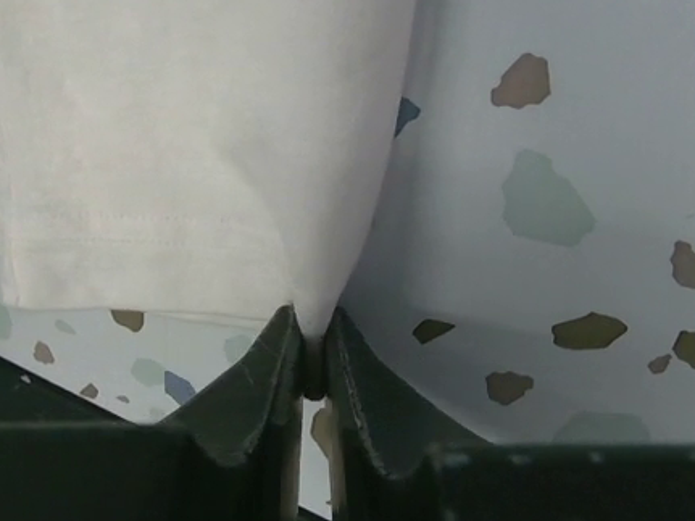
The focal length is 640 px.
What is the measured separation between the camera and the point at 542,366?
0.14 m

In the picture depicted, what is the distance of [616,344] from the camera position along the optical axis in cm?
12.7

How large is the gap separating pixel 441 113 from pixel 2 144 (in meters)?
0.11

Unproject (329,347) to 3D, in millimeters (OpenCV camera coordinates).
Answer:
(-4, 17, 127)

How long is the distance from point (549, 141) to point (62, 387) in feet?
0.59

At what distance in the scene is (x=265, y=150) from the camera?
0.13 m

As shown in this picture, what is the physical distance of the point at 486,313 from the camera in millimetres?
136

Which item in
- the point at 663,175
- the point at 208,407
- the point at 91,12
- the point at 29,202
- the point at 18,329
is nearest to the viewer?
the point at 208,407

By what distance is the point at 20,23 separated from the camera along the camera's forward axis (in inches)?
5.46

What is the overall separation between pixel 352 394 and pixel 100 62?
0.314 feet

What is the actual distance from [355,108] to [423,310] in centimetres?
4.7

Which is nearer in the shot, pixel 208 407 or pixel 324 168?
pixel 208 407

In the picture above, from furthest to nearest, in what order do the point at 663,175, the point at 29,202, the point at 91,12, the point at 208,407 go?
1. the point at 29,202
2. the point at 91,12
3. the point at 663,175
4. the point at 208,407

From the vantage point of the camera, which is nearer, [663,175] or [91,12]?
[663,175]

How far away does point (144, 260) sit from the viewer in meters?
0.16

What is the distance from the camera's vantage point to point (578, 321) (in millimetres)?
128

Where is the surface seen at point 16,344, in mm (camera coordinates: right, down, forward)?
(-114, 29, 214)

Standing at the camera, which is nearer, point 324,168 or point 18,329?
point 324,168

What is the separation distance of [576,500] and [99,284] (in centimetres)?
15.3

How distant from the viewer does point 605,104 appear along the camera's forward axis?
0.11 metres

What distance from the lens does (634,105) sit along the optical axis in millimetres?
106

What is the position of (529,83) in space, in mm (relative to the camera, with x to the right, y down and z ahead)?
(32, -31, 111)
